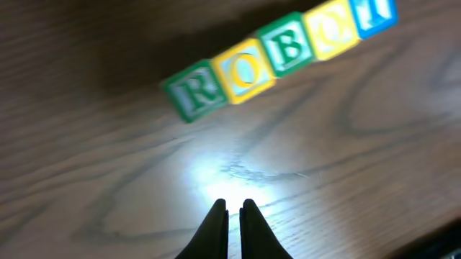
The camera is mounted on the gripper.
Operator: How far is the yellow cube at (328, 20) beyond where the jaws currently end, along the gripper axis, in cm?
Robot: 8.4 cm
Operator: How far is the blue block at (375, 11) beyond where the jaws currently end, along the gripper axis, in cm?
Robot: 9.2 cm
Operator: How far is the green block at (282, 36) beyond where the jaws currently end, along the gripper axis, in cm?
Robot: 7.6 cm
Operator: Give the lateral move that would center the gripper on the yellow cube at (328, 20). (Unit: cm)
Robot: Right by 5.9 cm
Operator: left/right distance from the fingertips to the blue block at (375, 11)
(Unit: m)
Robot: Right by 0.090 m
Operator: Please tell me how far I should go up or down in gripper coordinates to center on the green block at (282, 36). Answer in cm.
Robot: Up by 6.1 cm
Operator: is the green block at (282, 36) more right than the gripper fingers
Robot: Yes
